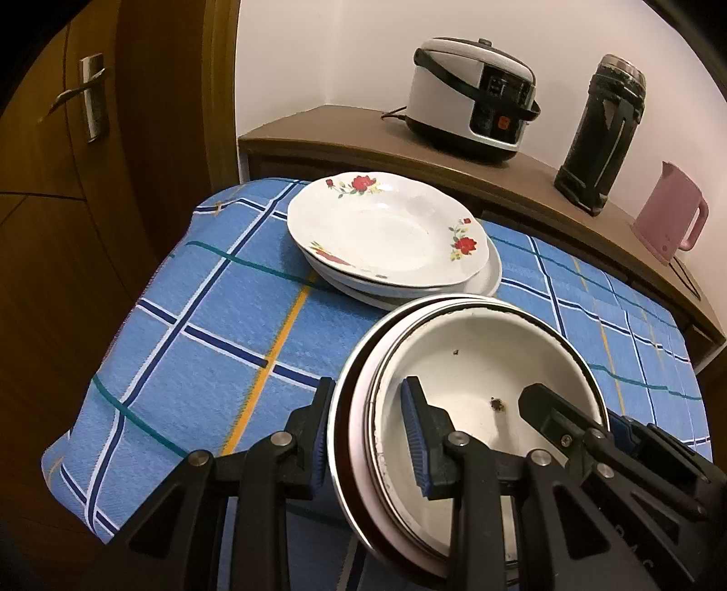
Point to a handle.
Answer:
[91, 101]

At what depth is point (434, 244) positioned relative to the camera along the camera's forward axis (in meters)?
0.256

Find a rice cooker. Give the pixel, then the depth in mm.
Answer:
(471, 118), 314 mm

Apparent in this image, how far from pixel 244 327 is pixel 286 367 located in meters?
0.045

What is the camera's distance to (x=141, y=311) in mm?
173

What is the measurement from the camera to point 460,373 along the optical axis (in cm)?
13.5

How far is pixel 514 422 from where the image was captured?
0.128 meters

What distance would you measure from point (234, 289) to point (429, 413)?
0.582 ft

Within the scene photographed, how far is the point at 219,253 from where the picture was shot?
224mm

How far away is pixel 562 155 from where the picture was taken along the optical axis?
0.535m

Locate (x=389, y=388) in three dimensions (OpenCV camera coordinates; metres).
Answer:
(0.008, 0.027, 0.098)

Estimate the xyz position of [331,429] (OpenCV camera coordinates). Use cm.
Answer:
(-1.1, 3.6, 8.1)

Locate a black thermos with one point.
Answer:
(600, 136)

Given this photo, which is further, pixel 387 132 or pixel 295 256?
pixel 387 132

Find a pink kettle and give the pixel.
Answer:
[673,212]

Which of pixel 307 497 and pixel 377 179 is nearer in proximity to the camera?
pixel 307 497

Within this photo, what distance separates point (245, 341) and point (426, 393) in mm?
122

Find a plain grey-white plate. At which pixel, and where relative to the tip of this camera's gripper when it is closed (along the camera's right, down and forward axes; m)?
[493, 272], offset (0.126, -0.076, 0.125)

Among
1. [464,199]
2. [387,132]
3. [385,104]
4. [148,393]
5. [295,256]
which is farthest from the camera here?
[385,104]

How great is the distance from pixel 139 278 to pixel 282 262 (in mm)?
434

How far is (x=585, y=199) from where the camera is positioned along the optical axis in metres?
0.353

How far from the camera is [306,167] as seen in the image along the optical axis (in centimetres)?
36.6
